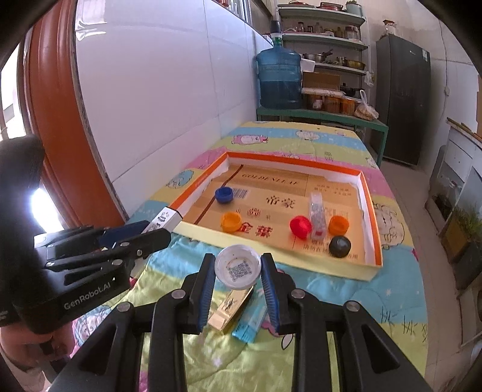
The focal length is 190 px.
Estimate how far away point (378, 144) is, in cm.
160.8
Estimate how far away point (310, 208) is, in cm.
26.5
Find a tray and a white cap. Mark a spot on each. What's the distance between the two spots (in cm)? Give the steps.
Tray: at (372, 271), depth ≈ 16.3 cm
White cap: at (238, 269), depth ≈ 11.4 cm
Gap in the image plane ≈ 15.6 cm
Depth gap = 16.3 − 11.4 = 4.9 cm
Distance = √(gap in the image plane² + depth gap²) = √(15.6² + 4.9²) = 16.4 cm
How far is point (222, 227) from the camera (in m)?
0.26
